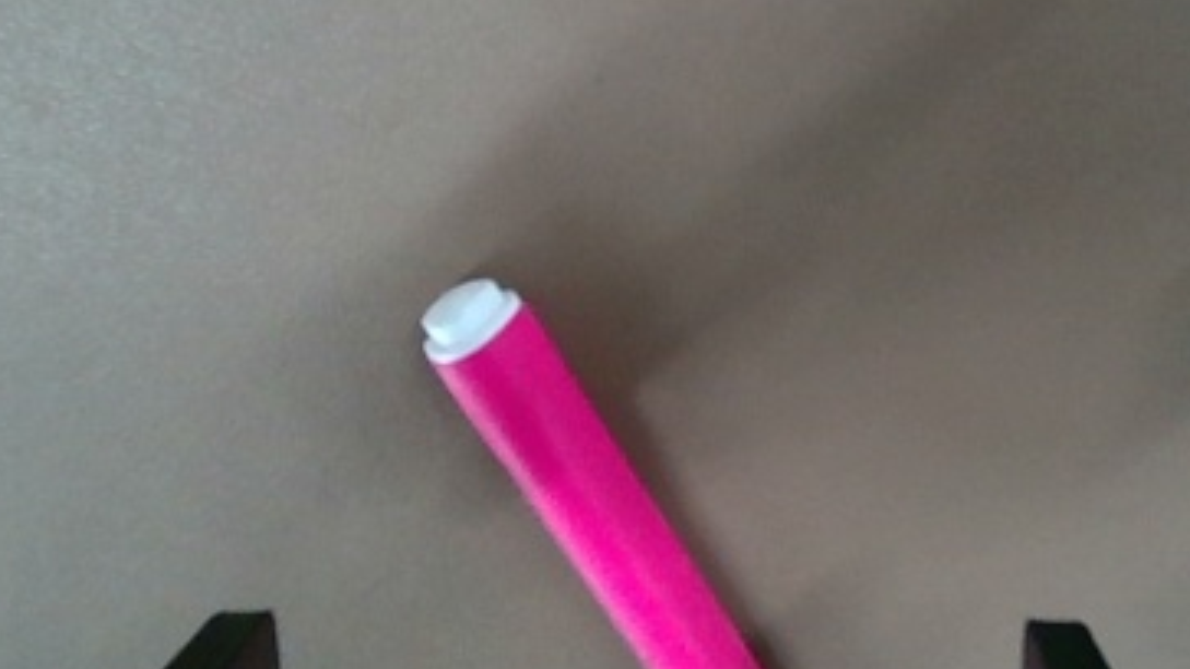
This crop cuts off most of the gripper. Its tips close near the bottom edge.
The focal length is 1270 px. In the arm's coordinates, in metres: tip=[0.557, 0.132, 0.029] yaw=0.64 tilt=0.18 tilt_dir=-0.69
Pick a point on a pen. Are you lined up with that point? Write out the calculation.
Pen: at (624, 562)
Going straight down, the gripper lands at: (667, 522)
Offset right in the picture ≈ -0.006 m
Offset up in the picture ≈ -0.004 m
Picture right, in the arm's axes = (cos(yaw), sin(yaw)) = (cos(0.64), sin(0.64)) = (0.802, 0.597)
Picture up, in the arm's axes = (-sin(yaw), cos(yaw)) = (-0.597, 0.802)
Move = offset right × picture right + offset up × picture up = -0.006 × (0.802, 0.597) + (-0.004) × (-0.597, 0.802) = (-0.002, -0.007) m
New position = tip + move = (0.557, 0.132) + (-0.002, -0.007) = (0.555, 0.125) m
Distance to move = √((-0.002)² + (-0.007)²) = 0.007 m
Lined up (within 0.02 m)? 0.007 < 0.02, so yes
